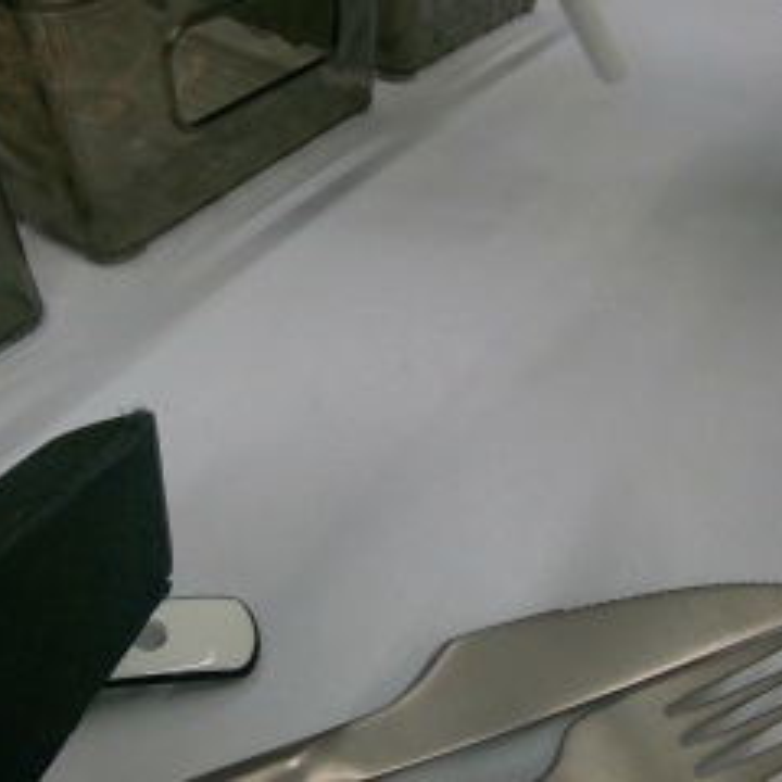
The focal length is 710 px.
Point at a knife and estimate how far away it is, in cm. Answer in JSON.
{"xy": [509, 676], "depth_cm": 14.3}
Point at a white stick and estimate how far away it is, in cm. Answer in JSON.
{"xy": [607, 53], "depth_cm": 38.5}
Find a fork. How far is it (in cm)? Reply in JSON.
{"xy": [656, 738], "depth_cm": 13.9}
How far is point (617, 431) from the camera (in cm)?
19.6
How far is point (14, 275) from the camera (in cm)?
18.3
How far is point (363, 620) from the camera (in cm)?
15.1
